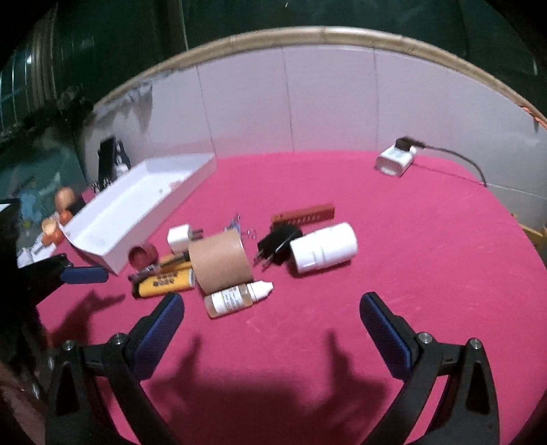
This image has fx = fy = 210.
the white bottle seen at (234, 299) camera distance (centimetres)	17.5
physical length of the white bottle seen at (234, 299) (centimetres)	6.4
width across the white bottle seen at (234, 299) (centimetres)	2.1
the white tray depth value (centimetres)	35.1
